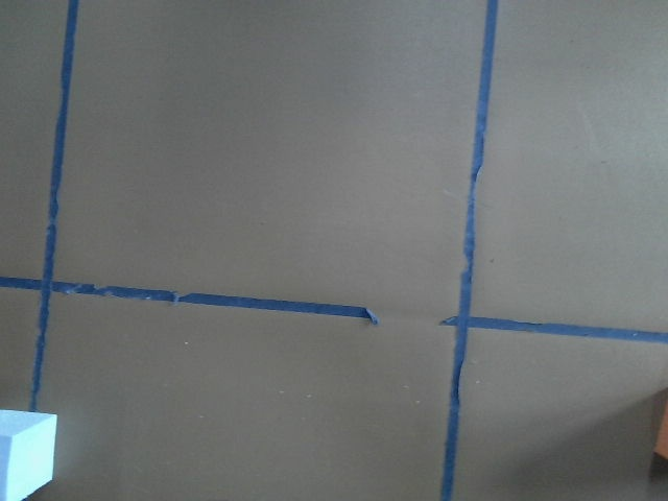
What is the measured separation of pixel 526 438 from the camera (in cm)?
43.8

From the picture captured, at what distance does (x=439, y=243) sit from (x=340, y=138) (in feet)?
0.444

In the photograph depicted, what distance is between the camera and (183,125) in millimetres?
459

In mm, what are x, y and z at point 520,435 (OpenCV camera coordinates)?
(168, 170, 439)

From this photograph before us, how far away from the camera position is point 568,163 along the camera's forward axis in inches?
17.50

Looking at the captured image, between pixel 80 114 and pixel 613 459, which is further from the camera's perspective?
pixel 80 114

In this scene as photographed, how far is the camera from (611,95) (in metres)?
0.444

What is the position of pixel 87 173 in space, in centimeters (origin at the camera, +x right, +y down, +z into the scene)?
(-23.8, -7.2, 46.2)

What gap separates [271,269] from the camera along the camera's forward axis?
45.2cm

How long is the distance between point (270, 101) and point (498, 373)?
32.9 cm

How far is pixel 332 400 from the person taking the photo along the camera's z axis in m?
0.446

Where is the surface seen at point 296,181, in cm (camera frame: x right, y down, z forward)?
(-3.6, -6.4, 45.4)

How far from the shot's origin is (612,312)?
1.440 ft

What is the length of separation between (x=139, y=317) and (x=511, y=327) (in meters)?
0.347

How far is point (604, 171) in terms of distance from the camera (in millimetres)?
443

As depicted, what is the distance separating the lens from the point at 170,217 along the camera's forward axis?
0.458 meters

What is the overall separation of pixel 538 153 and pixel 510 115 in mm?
44

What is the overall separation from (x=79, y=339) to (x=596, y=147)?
20.30 inches

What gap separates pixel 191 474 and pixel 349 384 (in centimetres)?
17.0
